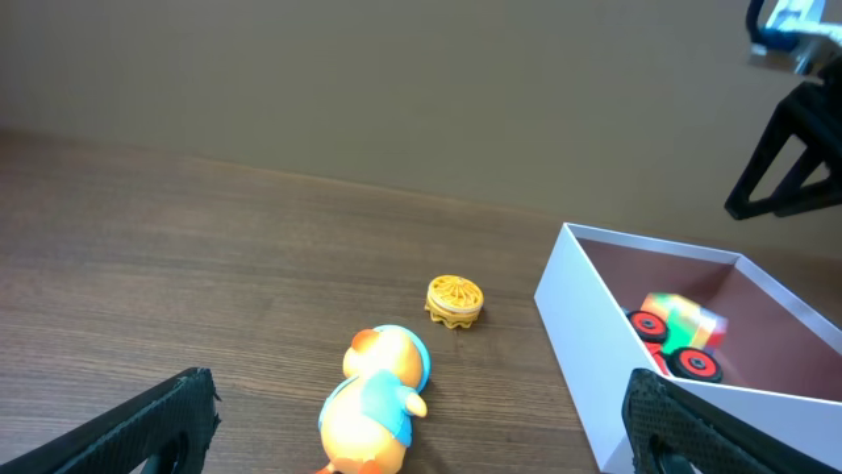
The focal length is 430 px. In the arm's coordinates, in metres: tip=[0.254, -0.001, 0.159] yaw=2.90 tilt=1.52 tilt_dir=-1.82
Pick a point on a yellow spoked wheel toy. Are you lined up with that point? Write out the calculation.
Yellow spoked wheel toy: pixel (454, 295)
Spot straight below the gripper: below the image
Gap right in the image ~ 0.060 m
Gap up in the image ~ 0.244 m
Image right, in the arm's axes = (cos(yaw), sin(yaw)) = (cos(2.90), sin(2.90)) = (-0.971, 0.239)
Image up, in the arm's axes = (-sin(yaw), cos(yaw)) = (-0.239, -0.971)
Move = gap right * image right + gap up * image up = 0.060 * (-0.971, 0.239) + 0.244 * (-0.239, -0.971) = (-0.117, -0.223) m
Target = tip + move = (0.254, -0.001) + (-0.117, -0.223) = (0.137, -0.224) m
Length of the move = sqrt((-0.117)**2 + (-0.223)**2) = 0.252 m
Lined up (within 0.02 m)? 0.252 >= 0.02, so no
